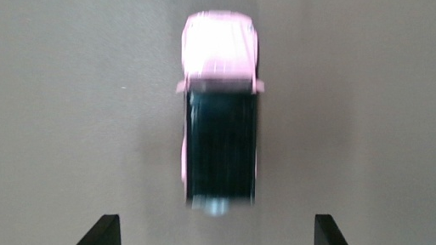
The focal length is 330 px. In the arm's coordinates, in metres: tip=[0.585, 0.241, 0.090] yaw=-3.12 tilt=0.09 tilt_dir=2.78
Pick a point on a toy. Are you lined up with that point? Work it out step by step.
Toy: at (218, 116)
Going straight down, the gripper lands at: (216, 194)
Offset right in the image ≈ 0.003 m
Offset up in the image ≈ 0.046 m
Image right, in the arm's axes = (cos(yaw), sin(yaw)) = (cos(-3.12), sin(-3.12)) = (-1.000, -0.022)
Image up, in the arm's axes = (-sin(yaw), cos(yaw)) = (0.022, -1.000)
Move = offset right × image right + offset up × image up = 0.003 × (-1.000, -0.022) + 0.046 × (0.022, -1.000) = (-0.002, -0.046) m
Target = tip + move = (0.585, 0.241) + (-0.002, -0.046) = (0.583, 0.195) m
Length of the move = √((-0.002)² + (-0.046)²) = 0.046 m
Lined up (within 0.02 m)? 0.046 ≥ 0.02, so no
